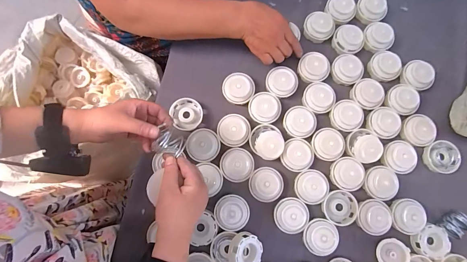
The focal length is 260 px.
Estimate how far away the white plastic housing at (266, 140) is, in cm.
50.5
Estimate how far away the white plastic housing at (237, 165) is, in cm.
48.4
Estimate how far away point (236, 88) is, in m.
0.512
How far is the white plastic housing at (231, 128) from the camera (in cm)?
50.2
